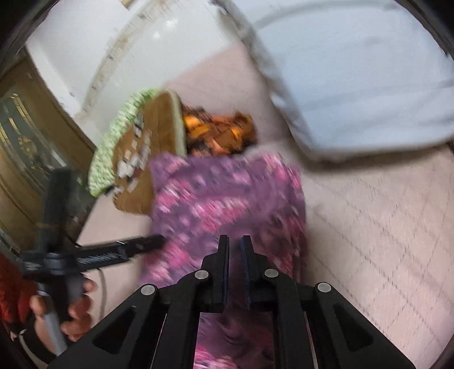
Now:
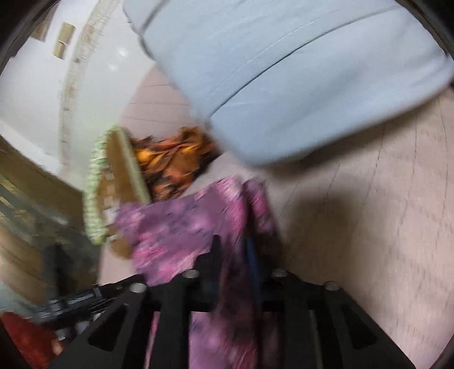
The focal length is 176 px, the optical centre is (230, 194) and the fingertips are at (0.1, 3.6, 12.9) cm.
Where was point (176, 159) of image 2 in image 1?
[224, 134]
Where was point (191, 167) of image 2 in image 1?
[233, 146]
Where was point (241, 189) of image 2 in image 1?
[285, 167]
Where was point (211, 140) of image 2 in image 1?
[256, 132]
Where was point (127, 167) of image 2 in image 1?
[174, 125]
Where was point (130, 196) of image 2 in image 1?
[170, 152]
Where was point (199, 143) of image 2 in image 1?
[247, 130]
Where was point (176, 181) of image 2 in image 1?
[215, 152]
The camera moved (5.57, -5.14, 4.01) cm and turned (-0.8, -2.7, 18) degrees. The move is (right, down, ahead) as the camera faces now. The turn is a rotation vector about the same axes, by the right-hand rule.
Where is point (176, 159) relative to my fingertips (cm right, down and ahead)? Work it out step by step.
Same point in image 1: (224, 134)
Lens distortion: small
Without the rotation = (224, 134) rotated by (0.8, 2.7, -18) degrees = (213, 135)
Disparity in x = 213 - 176 = 37 px
Pixels from centre = 213 - 230 = -17 px
Depth = (focal length * move right - pixels from centre * move ahead) / disparity = (176 * 5.57 - (-17) * 4.01) / 37 = (980.32 - (-68.17)) / 37 = 1048.49 / 37 = 28.3 cm
Right of the camera: about -9.1 cm
Down from the camera: about -6.0 cm
From the fingertips = (right, down, depth) - fingertips = (-9.1, -6.0, 28.3) - (0.1, 3.6, 12.9) = (-9.2, -9.6, 15.4) cm
Between the fingers? no
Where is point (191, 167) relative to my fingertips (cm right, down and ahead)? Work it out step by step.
Same point in image 1: (233, 146)
Lens distortion: small
Without the rotation = (233, 146) rotated by (0.8, 2.7, -18) degrees = (226, 144)
Disparity in x = 226 - 191 = 35 px
Pixels from centre = 226 - 230 = -4 px
Depth = (focal length * move right - pixels from centre * move ahead) / disparity = (176 * 5.57 - (-4) * 4.01) / 35 = (980.32 - (-16.04)) / 35 = 996.36 / 35 = 28.5 cm
Right of the camera: about -6.5 cm
Down from the camera: about -4.5 cm
From the fingertips = (right, down, depth) - fingertips = (-6.5, -4.5, 28.5) - (0.1, 3.6, 12.9) = (-6.6, -8.1, 15.6) cm
Between the fingers? no
